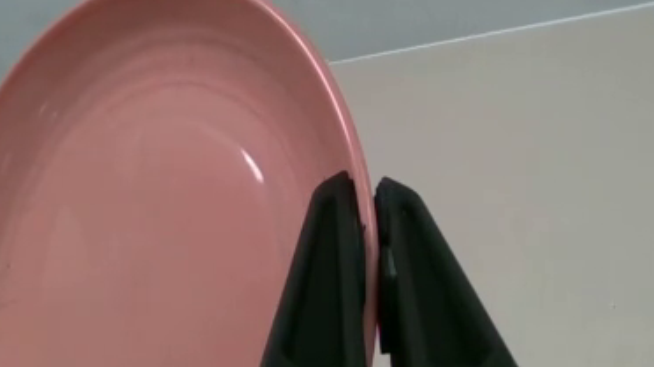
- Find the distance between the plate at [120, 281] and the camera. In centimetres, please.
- It's roughly 16.4 cm from the lens.
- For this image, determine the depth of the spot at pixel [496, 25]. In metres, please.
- 0.824 m or so.
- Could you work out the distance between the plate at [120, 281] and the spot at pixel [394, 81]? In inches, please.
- ~26.1 in
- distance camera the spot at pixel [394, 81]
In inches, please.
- Estimated at 31.0 in.
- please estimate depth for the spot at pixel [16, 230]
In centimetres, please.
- 18.0 cm or so.
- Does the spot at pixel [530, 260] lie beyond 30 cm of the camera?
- Yes
